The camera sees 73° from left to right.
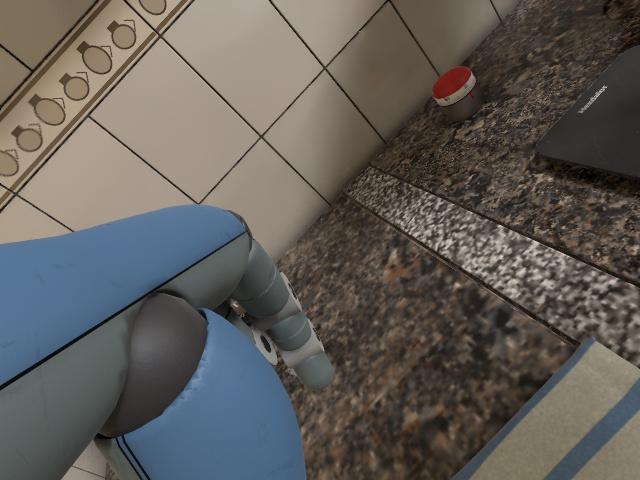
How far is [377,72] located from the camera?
0.73 metres

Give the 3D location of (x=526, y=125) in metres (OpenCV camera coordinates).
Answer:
(0.267, -0.148, 0.563)

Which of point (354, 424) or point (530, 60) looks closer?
point (354, 424)

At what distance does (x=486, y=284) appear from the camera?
45.6 cm

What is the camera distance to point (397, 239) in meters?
0.60

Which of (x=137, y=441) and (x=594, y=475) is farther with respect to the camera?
(x=594, y=475)

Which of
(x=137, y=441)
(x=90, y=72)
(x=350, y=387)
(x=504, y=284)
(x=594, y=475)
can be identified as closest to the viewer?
(x=137, y=441)

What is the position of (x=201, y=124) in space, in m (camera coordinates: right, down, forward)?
(-0.181, -0.176, 0.665)

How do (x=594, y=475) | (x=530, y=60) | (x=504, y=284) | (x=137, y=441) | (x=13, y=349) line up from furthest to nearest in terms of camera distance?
(x=530, y=60) > (x=504, y=284) > (x=594, y=475) > (x=137, y=441) > (x=13, y=349)

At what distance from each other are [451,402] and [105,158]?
22.06 inches

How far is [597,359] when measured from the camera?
329mm

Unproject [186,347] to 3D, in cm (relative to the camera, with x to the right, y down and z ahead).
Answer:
(-3.4, 2.7, 11.0)

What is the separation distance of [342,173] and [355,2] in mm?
270

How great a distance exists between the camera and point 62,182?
626 millimetres

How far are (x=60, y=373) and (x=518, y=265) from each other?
1.439 ft

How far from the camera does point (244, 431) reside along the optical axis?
0.367 ft

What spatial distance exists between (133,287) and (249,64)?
61.9cm

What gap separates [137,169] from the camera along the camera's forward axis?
0.66m

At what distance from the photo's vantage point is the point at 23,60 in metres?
0.56

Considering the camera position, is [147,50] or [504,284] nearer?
[504,284]

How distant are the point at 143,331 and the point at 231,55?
0.62 metres

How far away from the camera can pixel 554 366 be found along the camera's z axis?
0.36 m

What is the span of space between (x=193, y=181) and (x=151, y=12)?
239 millimetres
